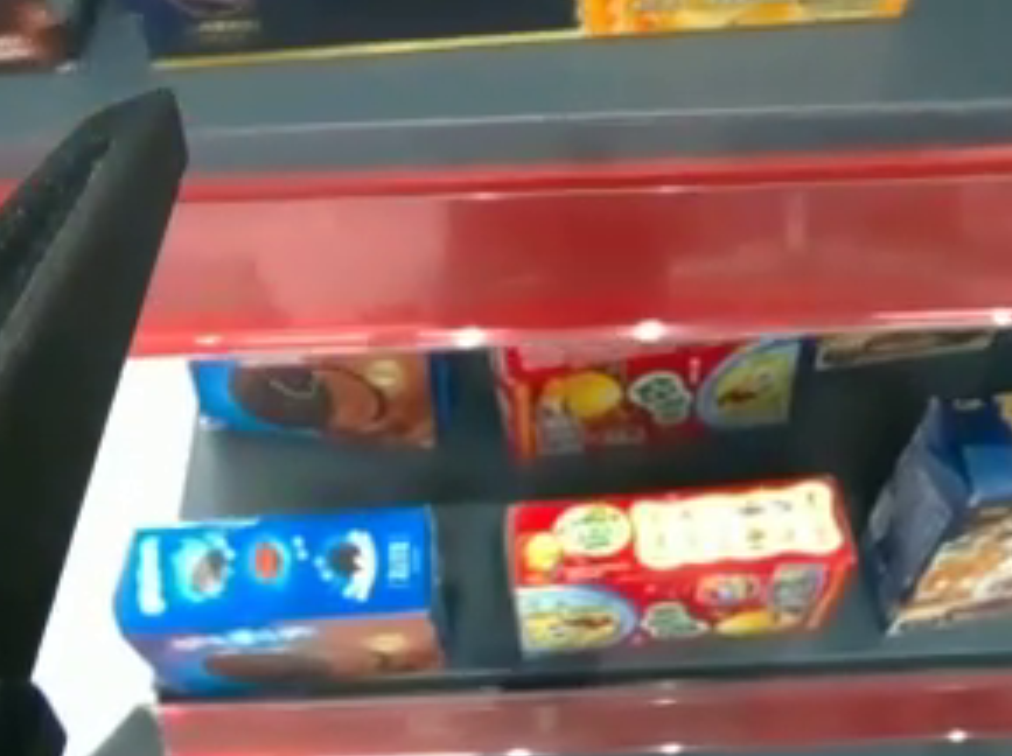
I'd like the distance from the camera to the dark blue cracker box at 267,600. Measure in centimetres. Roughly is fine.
46
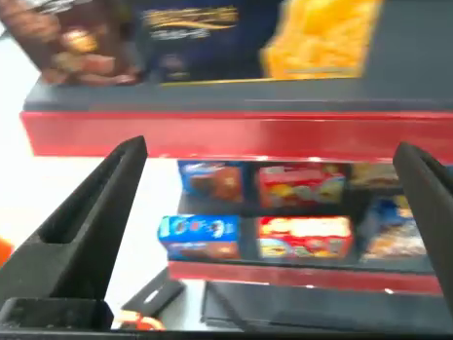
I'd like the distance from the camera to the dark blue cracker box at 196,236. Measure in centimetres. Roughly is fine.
50
